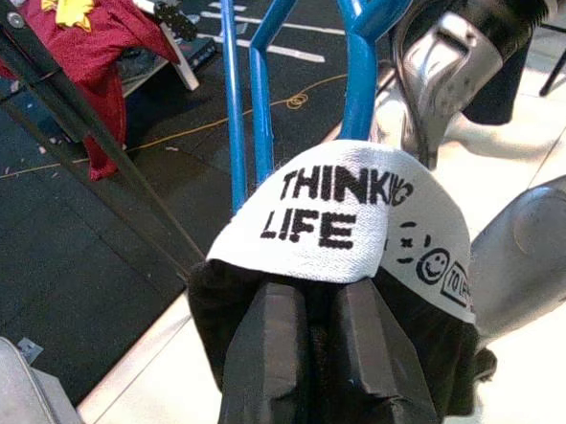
**Question:** How far apart, point to point, are the surface at <285, 241> and the surface at <525, 249>?
A. 29.7 centimetres B. 59.1 centimetres
**Answer:** A.

**Question:** How far is the surface at <265, 189> from where the picture was taken?
A. 17.5 centimetres B. 9.0 centimetres
**Answer:** B.

**Question:** In terms of distance to the camera, which is greater: the surface at <143, 360> or the surface at <285, 241>?
A. the surface at <285, 241> B. the surface at <143, 360>
**Answer:** B.

**Question:** What is the distance between the surface at <246, 375> and the surface at <561, 181>, measured point to point?
A. 10.9 centimetres B. 56.3 centimetres C. 32.5 centimetres D. 18.8 centimetres
**Answer:** C.

**Question:** Measure how far the surface at <265, 189> and the surface at <143, 360> are from each other.
A. 103.3 centimetres B. 59.4 centimetres C. 34.1 centimetres D. 19.6 centimetres
**Answer:** A.

